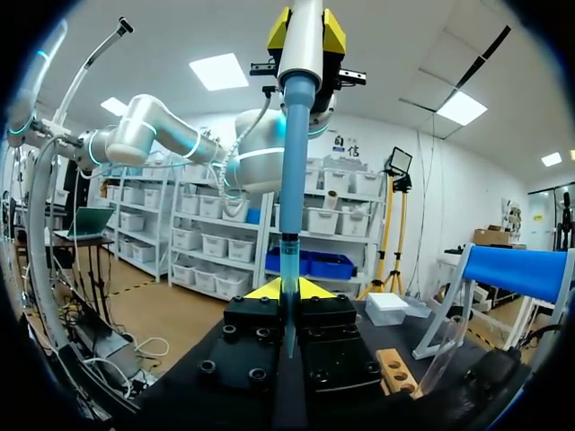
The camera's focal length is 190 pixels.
Euclidean the surface at [396, 309]–the surface at [409, 269] ... 2.2 m.
the surface at [260, 253] depth estimate ... 1.8 m.
the surface at [343, 253] distance from the surface at [206, 65] ... 2.8 m.
the surface at [302, 241] distance from viewpoint ... 2.3 m.
camera depth of the surface at [206, 65] ... 1.5 m.
camera range to the surface at [343, 253] ... 2.3 m.
